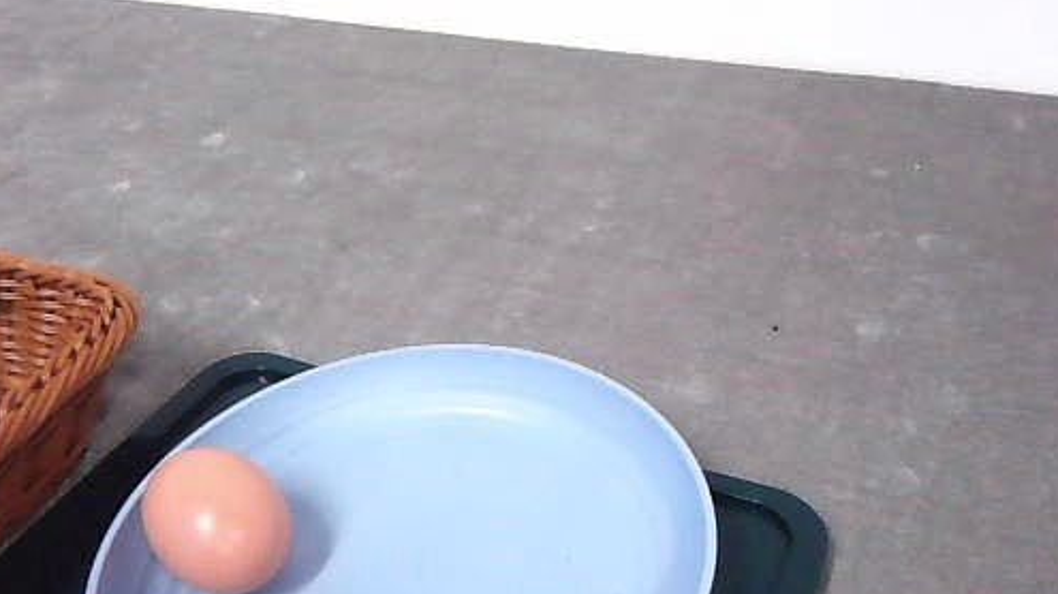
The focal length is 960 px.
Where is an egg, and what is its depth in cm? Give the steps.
Location: (216, 516)
Endpoints: (147, 485), (287, 555)
Size in pixels = sqrt((287 - 147)^2 + (555 - 485)^2) = 157 px
Actual size: about 4.9 cm
Distance from the camera = focal length * actual size / size in pixels = 960 * 4.9 / 157 = 30.0 cm
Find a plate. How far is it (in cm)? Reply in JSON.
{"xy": [469, 486], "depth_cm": 35.6}
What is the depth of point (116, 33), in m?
0.754
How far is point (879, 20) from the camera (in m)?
0.607
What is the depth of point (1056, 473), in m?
0.362
